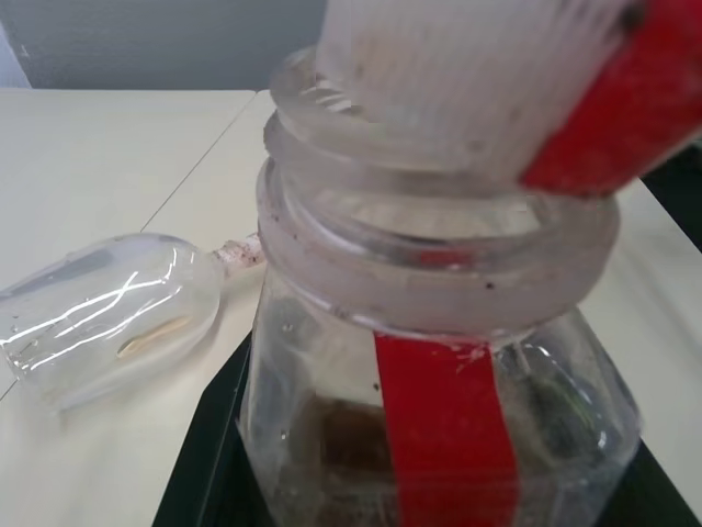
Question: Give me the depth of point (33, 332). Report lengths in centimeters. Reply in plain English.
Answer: In this image, the depth of point (33, 332) is roughly 19.4 centimetres.

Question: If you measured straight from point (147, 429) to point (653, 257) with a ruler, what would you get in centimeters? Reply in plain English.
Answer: The distance from point (147, 429) to point (653, 257) is 31.8 centimetres.

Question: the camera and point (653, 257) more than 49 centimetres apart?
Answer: no

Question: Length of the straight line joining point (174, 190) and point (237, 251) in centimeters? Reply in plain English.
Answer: Point (237, 251) lies at a distance from point (174, 190) of about 16.6 centimetres.

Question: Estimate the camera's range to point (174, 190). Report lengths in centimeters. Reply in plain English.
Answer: The camera sees point (174, 190) at a depth of 38.1 centimetres.

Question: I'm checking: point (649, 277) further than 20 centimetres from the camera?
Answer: yes

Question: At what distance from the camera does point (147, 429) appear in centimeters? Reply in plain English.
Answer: The range from the camera to point (147, 429) is 20.1 centimetres.

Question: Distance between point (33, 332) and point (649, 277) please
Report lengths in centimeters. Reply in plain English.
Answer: A straight line from point (33, 332) to point (649, 277) would be 34.3 centimetres long.

